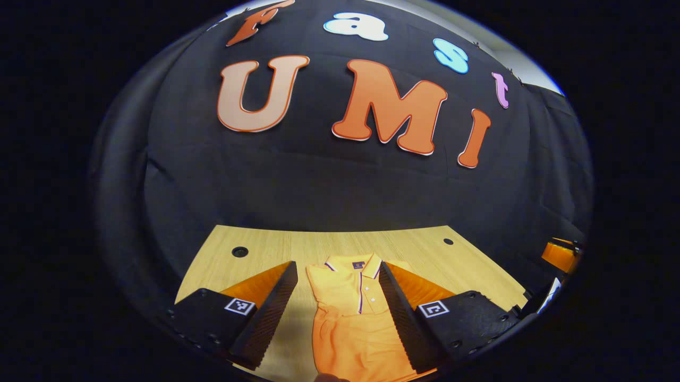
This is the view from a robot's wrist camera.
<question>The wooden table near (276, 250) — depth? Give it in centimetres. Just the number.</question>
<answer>49.9</answer>
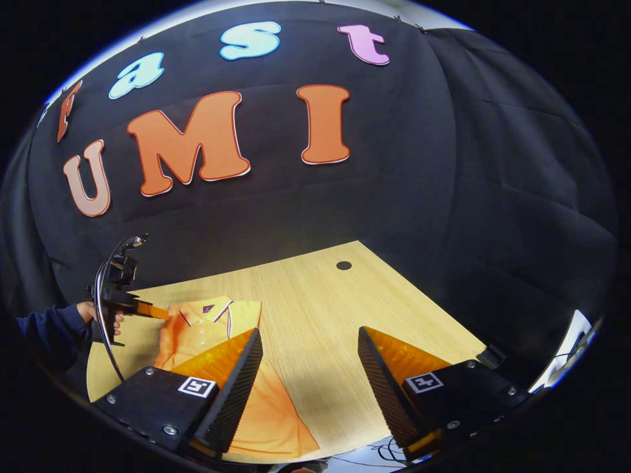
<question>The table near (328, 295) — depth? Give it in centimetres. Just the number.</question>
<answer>58.9</answer>
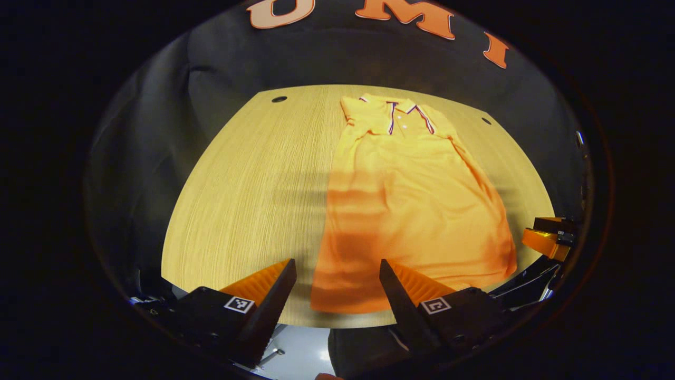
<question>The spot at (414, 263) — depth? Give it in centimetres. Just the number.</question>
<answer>19.7</answer>
